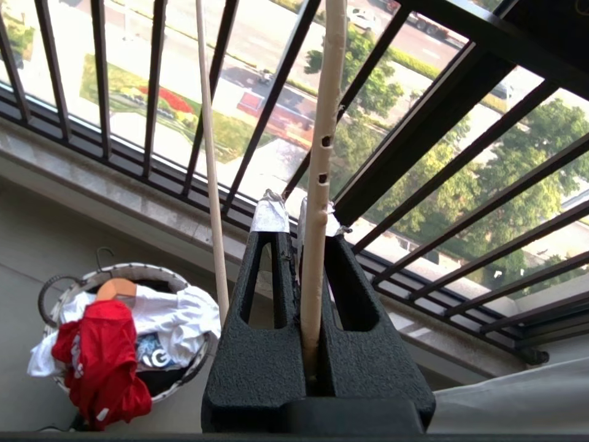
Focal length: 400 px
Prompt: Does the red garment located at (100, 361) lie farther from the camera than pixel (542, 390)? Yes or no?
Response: yes

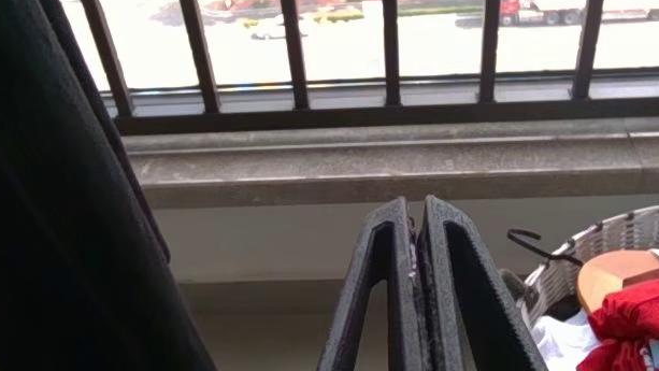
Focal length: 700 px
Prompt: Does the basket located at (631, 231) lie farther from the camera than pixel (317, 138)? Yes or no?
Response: no

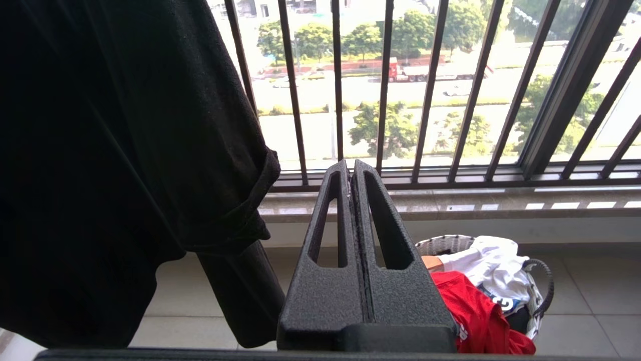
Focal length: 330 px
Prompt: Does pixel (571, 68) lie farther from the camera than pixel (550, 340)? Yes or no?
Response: no

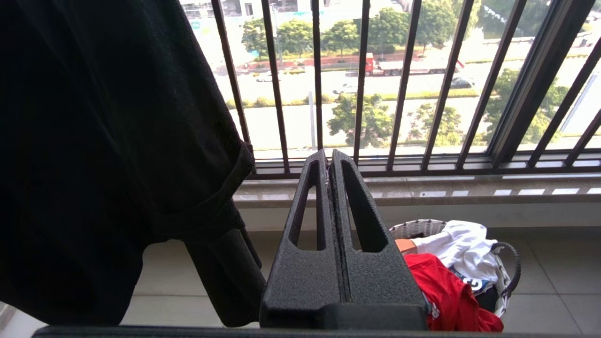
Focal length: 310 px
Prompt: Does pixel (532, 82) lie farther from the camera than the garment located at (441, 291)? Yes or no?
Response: yes

